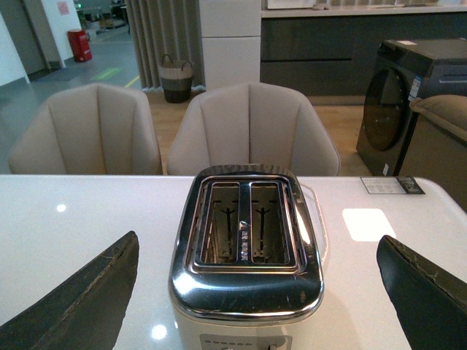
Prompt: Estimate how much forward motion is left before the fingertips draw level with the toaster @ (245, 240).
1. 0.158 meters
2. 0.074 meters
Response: 1. 0.158 meters

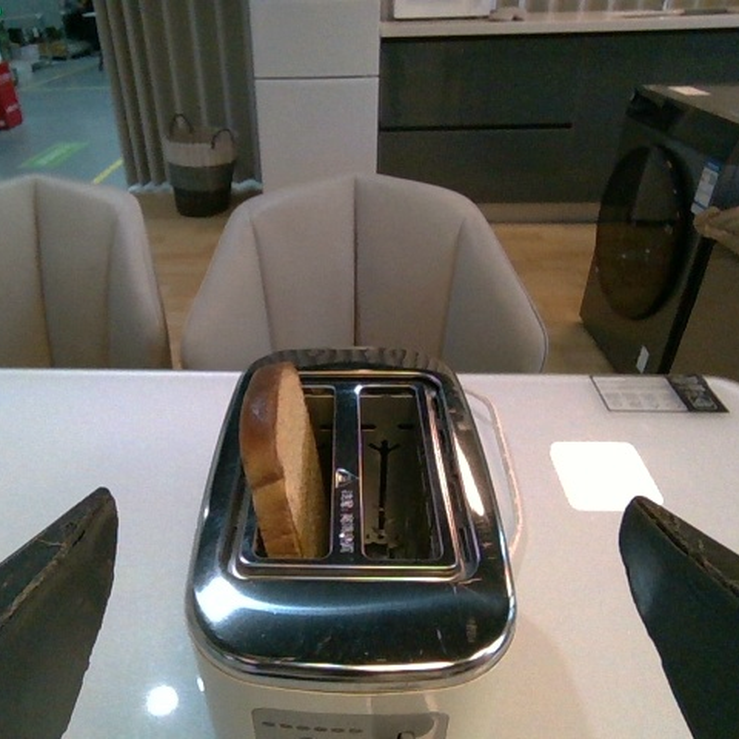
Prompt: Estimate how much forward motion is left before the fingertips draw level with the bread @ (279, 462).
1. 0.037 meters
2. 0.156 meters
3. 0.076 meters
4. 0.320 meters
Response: 2. 0.156 meters

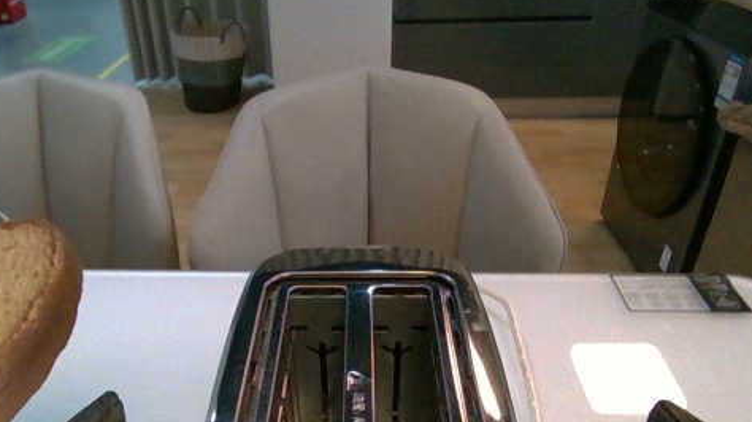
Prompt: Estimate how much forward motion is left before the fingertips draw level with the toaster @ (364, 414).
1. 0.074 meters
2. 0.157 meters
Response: 2. 0.157 meters

